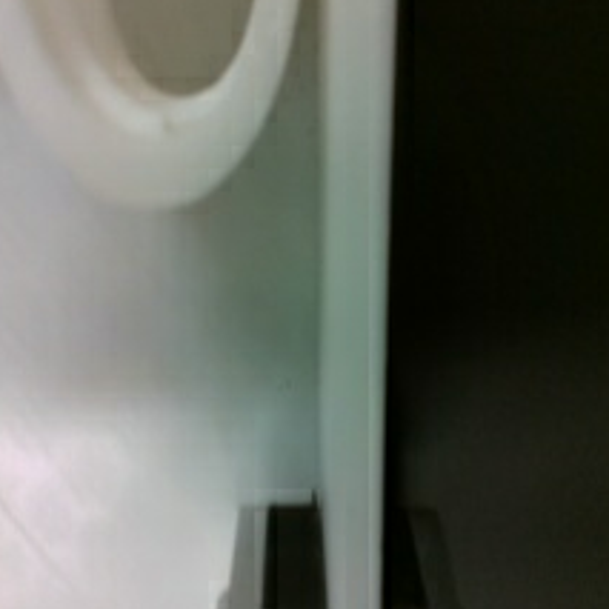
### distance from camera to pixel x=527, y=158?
8.6cm

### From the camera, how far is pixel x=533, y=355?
9.4cm

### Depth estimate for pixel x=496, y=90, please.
8.4cm

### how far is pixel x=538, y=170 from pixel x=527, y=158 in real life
0.3cm

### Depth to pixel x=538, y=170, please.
8.7cm

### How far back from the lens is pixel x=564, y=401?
9.5cm

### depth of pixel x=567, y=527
10.1cm

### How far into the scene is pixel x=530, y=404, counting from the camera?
9.6cm

